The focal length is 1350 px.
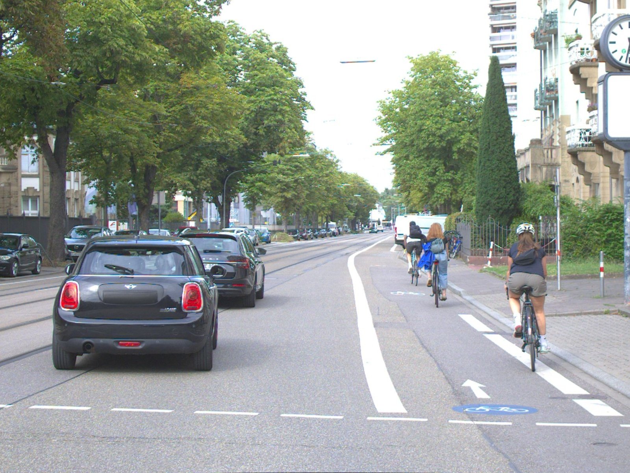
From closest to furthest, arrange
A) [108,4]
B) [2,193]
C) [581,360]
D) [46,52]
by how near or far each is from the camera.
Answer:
1. [581,360]
2. [108,4]
3. [46,52]
4. [2,193]

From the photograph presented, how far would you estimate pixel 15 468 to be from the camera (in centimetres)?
867

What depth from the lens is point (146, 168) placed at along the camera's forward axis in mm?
71271

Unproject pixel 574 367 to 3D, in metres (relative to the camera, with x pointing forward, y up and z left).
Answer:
(15.60, -1.51, -3.00)

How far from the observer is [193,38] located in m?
51.8

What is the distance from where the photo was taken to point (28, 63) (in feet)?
156

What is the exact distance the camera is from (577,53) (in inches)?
2665

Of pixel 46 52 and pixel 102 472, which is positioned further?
pixel 46 52

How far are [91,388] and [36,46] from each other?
123 feet

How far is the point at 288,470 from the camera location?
8665 millimetres

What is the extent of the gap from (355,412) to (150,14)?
137 ft

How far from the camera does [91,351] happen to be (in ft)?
46.1

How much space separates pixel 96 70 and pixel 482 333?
3111 cm

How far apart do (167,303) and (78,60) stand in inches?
1308

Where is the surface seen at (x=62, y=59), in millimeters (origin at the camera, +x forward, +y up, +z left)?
(45244, 5892, 8452)

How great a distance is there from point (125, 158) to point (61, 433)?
52.8 meters

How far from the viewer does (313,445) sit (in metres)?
9.70

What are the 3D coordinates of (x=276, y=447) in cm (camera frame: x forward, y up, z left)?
(961, -149, 28)

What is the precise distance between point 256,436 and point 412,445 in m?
1.16

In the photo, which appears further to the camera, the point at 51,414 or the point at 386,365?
the point at 386,365

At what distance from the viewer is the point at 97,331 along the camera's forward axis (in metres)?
13.5

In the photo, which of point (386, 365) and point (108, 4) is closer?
point (386, 365)

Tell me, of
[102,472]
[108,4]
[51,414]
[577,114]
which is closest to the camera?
[102,472]
